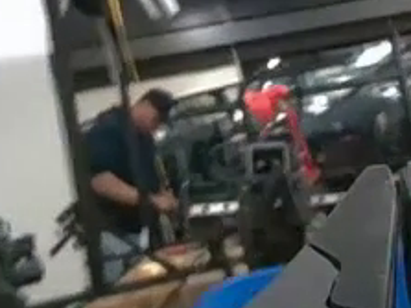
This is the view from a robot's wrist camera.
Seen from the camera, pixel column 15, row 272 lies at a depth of 6 feet.
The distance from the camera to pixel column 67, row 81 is 8 feet.
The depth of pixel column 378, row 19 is 17 feet.
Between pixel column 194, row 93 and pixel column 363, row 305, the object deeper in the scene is pixel column 194, row 93.
